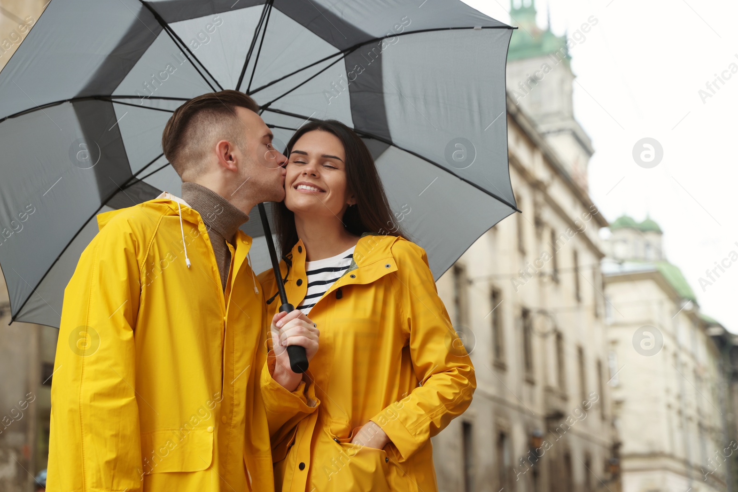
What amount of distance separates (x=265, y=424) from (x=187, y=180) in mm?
1000

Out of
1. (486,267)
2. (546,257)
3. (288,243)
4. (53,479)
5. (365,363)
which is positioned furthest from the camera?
(546,257)

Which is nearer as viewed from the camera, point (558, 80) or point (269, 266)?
point (269, 266)

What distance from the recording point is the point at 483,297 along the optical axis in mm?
23321

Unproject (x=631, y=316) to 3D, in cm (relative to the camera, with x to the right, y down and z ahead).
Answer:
(2159, 580, 6687)

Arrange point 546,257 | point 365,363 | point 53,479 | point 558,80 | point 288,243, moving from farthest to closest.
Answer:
point 558,80
point 546,257
point 288,243
point 365,363
point 53,479

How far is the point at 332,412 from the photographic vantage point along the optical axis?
2.95m

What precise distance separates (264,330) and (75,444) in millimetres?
919

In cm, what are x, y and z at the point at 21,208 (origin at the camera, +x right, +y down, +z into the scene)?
(-150, -16, 349)

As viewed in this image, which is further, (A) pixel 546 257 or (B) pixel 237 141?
(A) pixel 546 257

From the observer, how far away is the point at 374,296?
3.07 m

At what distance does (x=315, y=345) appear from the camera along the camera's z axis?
2.81 metres

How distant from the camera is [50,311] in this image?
3.75 metres

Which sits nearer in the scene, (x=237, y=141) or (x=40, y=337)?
(x=237, y=141)

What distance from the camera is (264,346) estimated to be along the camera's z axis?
3031 millimetres

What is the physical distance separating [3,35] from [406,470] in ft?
34.7

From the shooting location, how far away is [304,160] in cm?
341

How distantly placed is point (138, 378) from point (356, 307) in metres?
0.87

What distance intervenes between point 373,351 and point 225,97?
1198mm

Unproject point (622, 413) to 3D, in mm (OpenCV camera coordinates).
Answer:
(18203, 12001, 58257)

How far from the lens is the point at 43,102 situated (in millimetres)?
3446

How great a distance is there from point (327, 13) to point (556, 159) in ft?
106

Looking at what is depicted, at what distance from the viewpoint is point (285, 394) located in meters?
2.82
